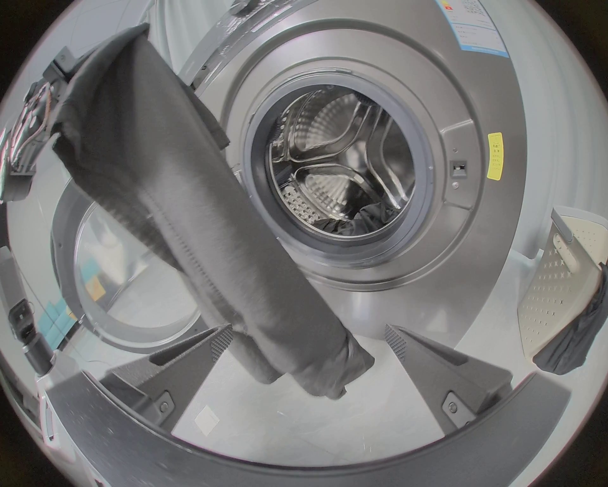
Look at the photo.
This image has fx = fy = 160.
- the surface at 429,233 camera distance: 20.1 cm
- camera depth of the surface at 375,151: 40.3 cm
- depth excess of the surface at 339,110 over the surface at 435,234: 19.2 cm
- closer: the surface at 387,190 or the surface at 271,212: the surface at 271,212
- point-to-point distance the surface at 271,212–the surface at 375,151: 33.6 cm
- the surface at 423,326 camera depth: 29.9 cm
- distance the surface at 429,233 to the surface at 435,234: 0.9 cm
